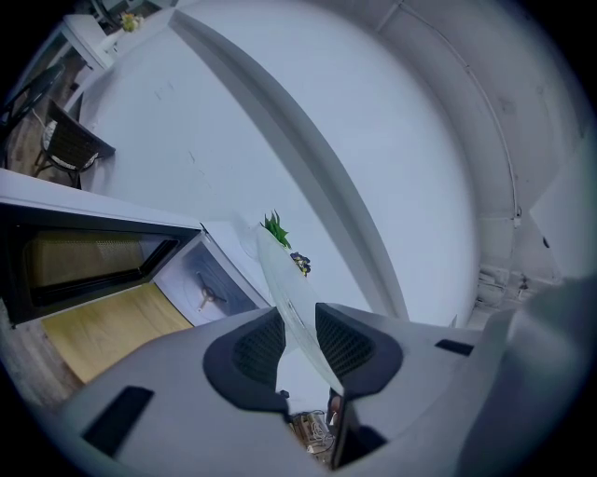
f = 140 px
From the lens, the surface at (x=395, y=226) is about 23.4 in away.
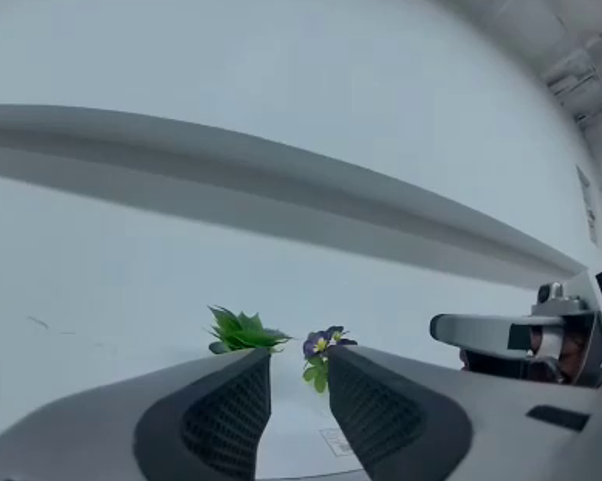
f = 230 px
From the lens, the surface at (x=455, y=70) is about 25.5 in away.
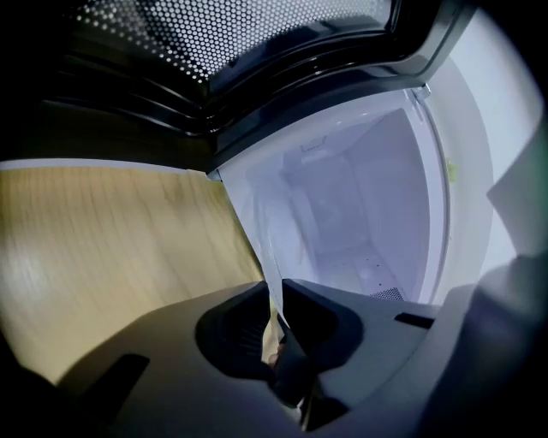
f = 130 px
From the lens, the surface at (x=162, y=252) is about 3.3 in away.
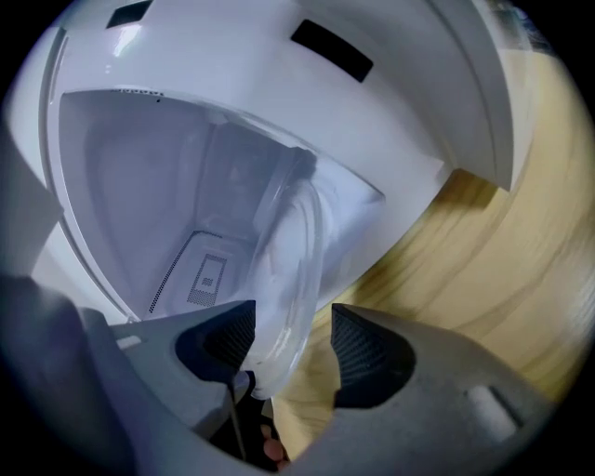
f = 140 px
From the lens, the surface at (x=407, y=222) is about 2.6 in away.
